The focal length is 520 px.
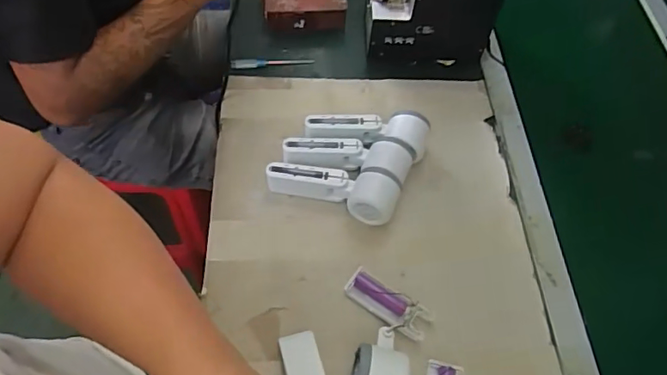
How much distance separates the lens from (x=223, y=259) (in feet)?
2.06

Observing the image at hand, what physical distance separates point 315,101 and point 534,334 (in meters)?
0.43

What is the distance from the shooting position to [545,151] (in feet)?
2.69

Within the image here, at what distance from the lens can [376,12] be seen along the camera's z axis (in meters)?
0.78

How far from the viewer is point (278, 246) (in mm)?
640

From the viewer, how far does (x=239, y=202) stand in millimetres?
661

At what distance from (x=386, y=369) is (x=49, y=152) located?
1.230 feet

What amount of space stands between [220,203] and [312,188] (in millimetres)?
119

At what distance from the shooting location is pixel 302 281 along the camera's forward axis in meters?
0.62

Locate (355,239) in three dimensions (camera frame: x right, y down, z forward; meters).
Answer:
(0.027, 0.065, 0.649)

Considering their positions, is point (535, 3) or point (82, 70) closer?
point (82, 70)

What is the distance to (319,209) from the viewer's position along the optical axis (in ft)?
2.18

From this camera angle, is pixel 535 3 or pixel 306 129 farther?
pixel 535 3

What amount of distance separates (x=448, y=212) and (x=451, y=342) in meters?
0.17

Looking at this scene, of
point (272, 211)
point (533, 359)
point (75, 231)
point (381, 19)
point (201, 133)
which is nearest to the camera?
point (75, 231)

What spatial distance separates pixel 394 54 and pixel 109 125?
0.49m

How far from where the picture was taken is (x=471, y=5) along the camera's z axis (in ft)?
2.41

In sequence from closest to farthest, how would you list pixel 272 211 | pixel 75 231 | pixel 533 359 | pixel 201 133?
pixel 75 231 → pixel 533 359 → pixel 272 211 → pixel 201 133

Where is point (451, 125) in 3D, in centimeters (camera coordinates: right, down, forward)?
(17.3, -9.1, 75.7)

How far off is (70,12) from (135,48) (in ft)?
0.46

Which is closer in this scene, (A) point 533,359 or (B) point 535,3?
(A) point 533,359

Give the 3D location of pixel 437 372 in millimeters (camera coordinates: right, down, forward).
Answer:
(112, 200, 560)

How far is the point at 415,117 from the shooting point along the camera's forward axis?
0.69 m
